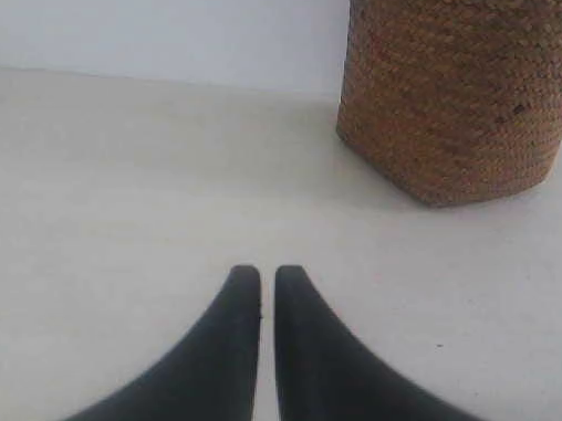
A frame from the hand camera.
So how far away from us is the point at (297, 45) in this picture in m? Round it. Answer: About 0.64 metres.
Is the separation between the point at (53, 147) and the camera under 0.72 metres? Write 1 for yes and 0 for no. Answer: 1
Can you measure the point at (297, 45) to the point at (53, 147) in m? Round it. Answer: About 0.30 metres.
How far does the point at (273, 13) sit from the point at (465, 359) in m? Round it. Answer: About 0.43 metres.
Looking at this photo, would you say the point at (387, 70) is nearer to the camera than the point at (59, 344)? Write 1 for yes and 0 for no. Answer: 0
